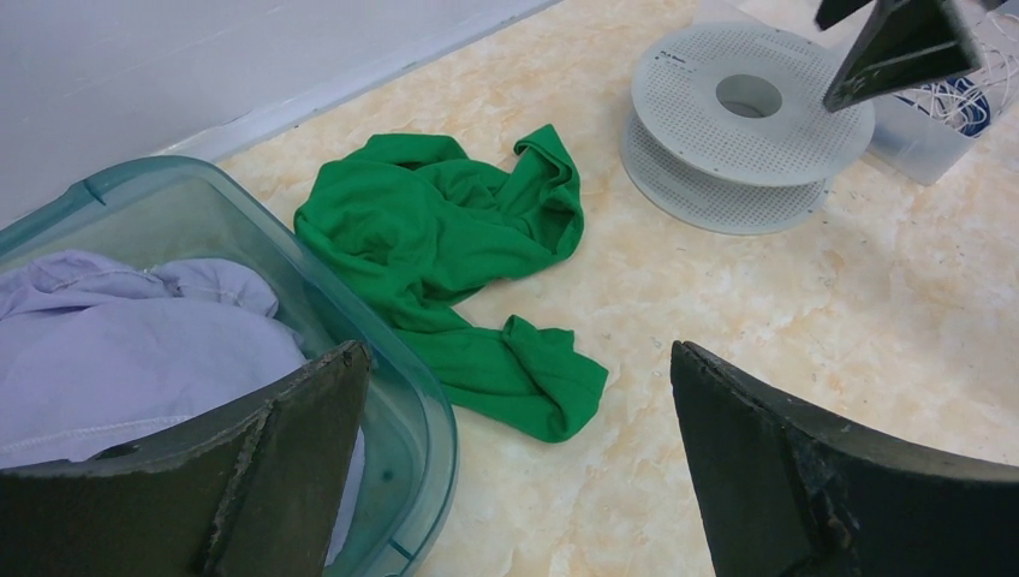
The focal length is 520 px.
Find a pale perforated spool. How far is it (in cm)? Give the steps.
Pixel: (791, 149)
Edges: (636, 72), (870, 137)
Apparent size = √((870 − 636)² + (137 − 72)²) = 243 px
Actual size ≈ 19.4 cm
Distance = focal length × actual size / apparent size = 520 × 19.4 / 243 = 41.5 cm
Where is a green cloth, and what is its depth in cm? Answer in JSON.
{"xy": [425, 225], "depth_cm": 38.9}
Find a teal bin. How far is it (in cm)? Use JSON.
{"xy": [158, 210], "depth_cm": 40.0}
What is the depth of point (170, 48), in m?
0.45
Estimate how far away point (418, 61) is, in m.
0.57
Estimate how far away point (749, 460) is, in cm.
9.8
